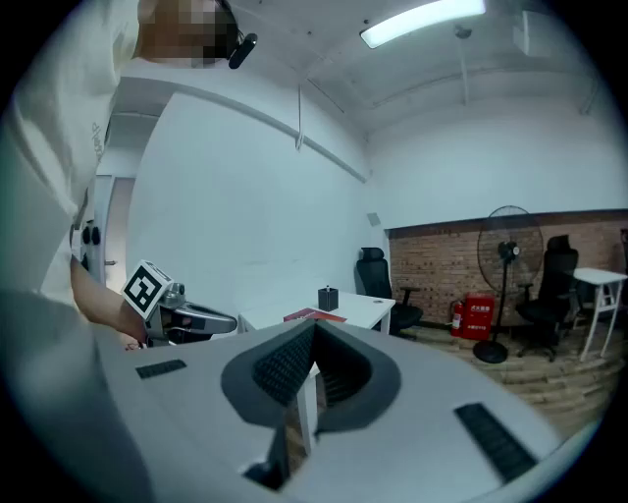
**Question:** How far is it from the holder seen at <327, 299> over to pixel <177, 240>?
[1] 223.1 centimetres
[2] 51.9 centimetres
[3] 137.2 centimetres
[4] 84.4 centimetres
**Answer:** 4

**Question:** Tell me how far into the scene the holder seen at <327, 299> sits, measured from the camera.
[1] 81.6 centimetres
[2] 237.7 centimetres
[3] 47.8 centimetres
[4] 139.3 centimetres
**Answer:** 1

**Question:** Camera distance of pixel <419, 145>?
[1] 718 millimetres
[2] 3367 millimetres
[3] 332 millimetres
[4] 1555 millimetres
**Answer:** 4

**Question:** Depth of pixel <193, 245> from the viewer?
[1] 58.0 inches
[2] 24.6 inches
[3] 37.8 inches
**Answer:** 2

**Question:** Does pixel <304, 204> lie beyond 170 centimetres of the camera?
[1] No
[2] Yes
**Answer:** 1

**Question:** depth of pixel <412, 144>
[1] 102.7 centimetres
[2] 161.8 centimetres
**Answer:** 2

